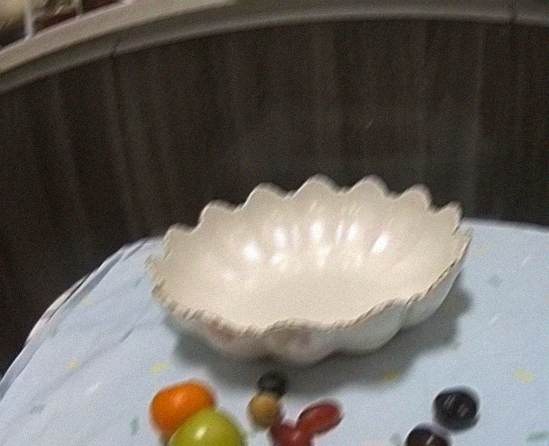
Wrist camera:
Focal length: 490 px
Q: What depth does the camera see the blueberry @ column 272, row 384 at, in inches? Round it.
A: roughly 13 inches
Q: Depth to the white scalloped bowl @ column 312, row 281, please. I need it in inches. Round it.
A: roughly 19 inches
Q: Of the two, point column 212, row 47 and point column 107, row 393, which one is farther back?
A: point column 212, row 47
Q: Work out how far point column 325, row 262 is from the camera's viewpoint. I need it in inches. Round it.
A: roughly 20 inches
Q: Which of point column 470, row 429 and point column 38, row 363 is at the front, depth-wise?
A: point column 470, row 429
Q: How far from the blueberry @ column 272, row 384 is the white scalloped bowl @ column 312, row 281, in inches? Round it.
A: roughly 6 inches
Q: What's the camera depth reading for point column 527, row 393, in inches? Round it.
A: roughly 11 inches
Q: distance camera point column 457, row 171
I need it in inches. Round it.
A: roughly 27 inches
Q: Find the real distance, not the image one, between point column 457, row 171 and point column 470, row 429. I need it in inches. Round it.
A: roughly 19 inches
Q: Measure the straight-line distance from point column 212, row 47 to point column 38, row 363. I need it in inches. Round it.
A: roughly 19 inches
